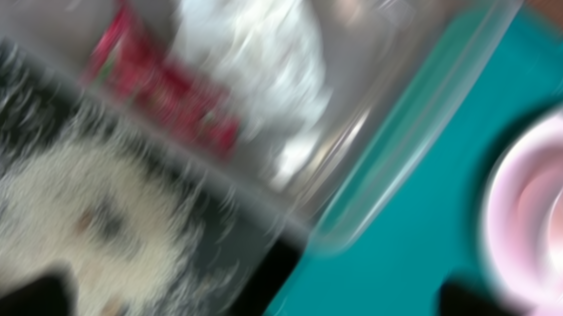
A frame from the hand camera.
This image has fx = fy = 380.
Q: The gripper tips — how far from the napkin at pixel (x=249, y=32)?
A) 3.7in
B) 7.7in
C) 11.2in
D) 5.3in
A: B
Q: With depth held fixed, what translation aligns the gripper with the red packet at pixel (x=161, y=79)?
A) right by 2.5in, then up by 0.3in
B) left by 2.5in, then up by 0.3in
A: B
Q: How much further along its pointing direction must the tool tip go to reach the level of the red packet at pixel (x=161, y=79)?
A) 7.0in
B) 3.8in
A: A
